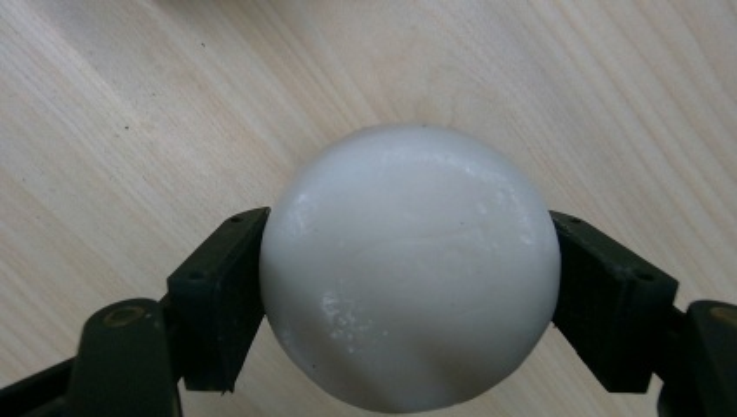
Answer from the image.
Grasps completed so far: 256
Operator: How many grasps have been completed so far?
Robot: 256 grasps
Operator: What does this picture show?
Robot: A smooth, round white object sits between the two black fingers of a gripper, above a light wood-grain surface.
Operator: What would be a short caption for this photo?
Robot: Gripper holding a white ball
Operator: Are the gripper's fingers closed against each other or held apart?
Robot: They are held apart, with a round object between them.
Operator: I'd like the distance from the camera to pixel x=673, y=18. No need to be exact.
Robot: Roughly 15 centimeters from the viewpoint.
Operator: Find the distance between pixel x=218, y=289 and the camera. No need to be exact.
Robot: Roughly 7 centimeters from the viewpoint.
